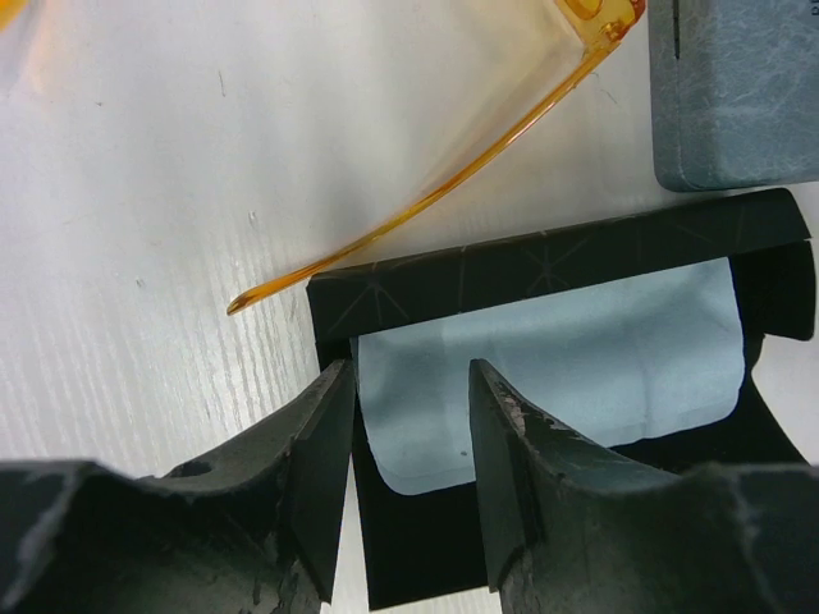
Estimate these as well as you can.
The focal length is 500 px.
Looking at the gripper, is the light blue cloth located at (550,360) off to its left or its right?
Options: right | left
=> right
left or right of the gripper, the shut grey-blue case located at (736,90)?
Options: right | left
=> right
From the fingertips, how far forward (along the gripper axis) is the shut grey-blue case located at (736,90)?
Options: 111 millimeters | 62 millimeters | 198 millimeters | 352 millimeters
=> 62 millimeters
